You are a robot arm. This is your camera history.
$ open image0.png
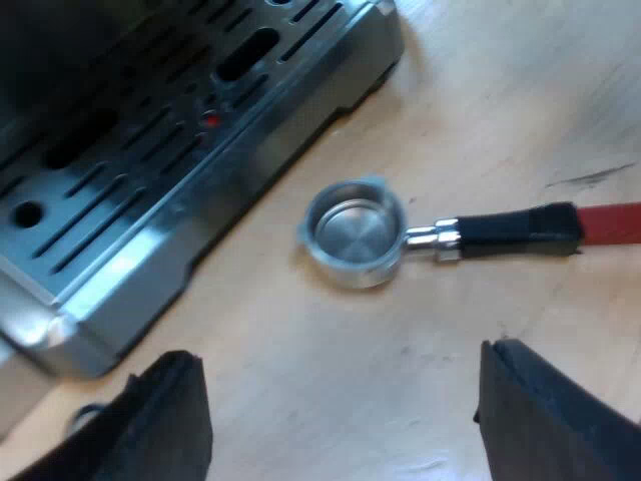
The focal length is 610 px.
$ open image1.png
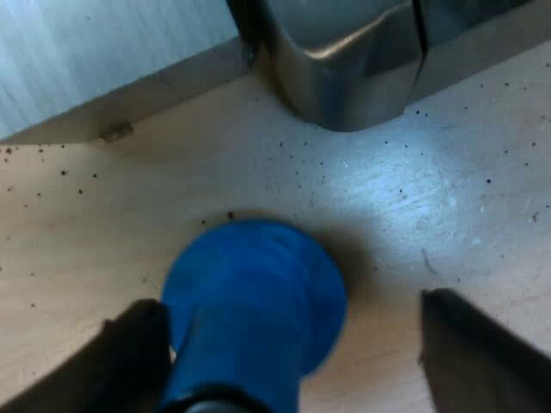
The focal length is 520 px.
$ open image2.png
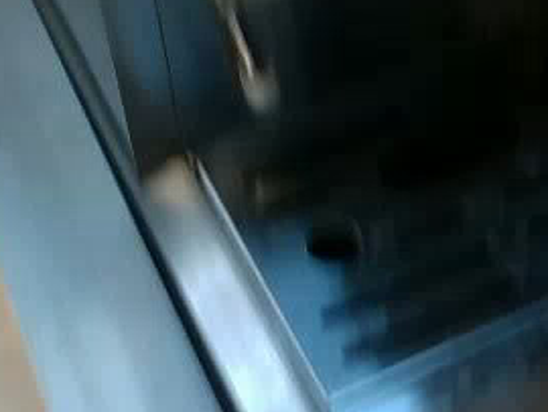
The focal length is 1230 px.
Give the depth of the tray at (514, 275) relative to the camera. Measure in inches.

16.2

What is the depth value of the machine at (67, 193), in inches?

17.8

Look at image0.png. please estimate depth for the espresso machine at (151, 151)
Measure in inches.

13.9

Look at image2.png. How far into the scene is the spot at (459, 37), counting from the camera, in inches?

18.5

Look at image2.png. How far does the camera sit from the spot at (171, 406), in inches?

15.7

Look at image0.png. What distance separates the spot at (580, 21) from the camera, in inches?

18.6

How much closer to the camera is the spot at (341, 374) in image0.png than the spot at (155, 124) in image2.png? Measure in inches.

3.7

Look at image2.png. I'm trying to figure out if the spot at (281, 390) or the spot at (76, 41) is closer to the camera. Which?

spot at (281, 390)

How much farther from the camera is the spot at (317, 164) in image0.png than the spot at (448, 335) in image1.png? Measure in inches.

12.3

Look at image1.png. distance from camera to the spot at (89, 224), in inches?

6.0

